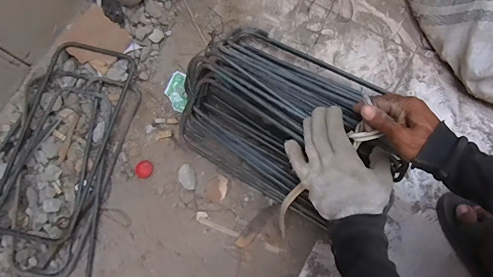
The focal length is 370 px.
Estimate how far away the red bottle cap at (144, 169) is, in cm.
67.4
